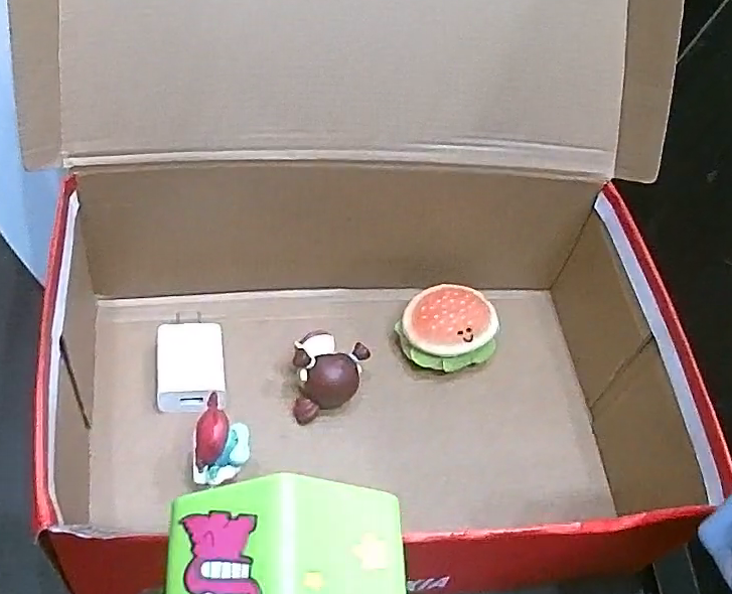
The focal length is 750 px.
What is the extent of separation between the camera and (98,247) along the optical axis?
0.417 meters

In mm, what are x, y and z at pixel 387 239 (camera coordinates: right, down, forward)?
(13, -35, 457)

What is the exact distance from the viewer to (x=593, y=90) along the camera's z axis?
0.416m

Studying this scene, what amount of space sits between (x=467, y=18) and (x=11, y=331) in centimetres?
30.1

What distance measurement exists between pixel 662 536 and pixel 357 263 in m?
0.242

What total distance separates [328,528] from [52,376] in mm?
213

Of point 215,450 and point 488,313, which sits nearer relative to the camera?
point 215,450

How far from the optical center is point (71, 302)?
0.357m

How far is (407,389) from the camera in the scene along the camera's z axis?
17.69 inches

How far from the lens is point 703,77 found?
1.500 feet

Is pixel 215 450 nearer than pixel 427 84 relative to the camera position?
Yes

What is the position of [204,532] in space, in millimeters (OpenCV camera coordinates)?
(-29, 43, 131)

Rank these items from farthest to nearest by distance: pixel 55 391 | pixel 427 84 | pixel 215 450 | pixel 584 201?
pixel 584 201 > pixel 427 84 > pixel 215 450 > pixel 55 391

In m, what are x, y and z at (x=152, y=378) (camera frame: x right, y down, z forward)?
(-0.123, 0.045, 0.423)

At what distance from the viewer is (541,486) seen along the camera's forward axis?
0.424 m

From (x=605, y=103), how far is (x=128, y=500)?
1.146 ft

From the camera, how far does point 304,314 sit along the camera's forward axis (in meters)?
0.471

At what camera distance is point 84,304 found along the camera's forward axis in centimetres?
40.4

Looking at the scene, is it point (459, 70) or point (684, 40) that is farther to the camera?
point (684, 40)

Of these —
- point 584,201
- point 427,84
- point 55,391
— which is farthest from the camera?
point 584,201

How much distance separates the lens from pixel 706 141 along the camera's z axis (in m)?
0.453

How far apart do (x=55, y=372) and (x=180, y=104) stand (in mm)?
154

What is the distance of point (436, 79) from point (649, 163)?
13.1 centimetres
